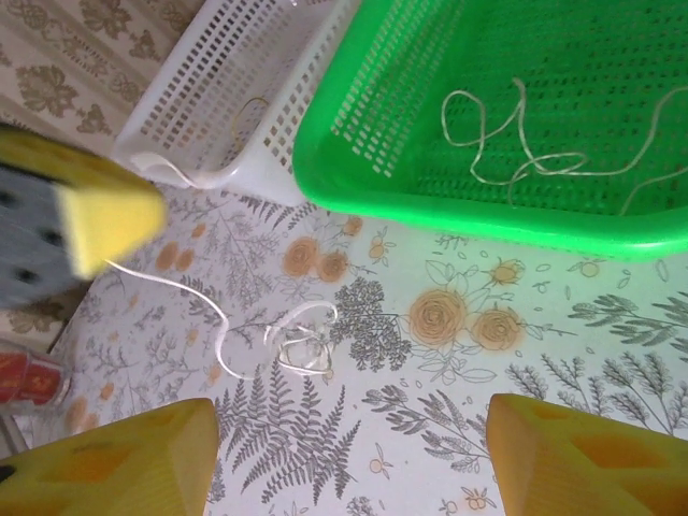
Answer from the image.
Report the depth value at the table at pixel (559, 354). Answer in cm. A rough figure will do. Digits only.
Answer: 24
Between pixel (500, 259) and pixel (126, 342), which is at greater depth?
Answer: pixel (126, 342)
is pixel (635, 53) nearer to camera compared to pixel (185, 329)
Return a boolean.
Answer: true
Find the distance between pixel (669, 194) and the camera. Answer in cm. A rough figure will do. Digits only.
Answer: 24
